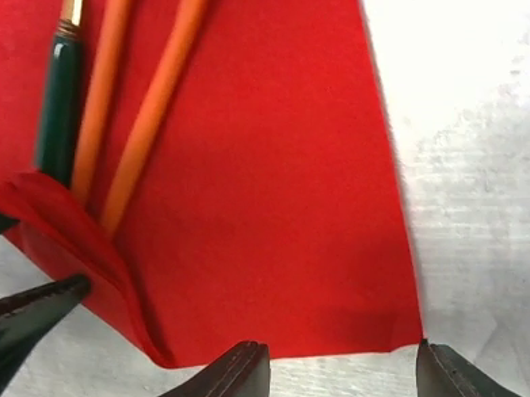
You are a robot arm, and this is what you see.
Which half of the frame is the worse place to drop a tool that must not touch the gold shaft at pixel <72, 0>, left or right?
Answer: left
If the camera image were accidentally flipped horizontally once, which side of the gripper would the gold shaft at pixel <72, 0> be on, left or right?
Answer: right
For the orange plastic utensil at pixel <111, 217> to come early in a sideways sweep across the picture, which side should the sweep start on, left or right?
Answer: left
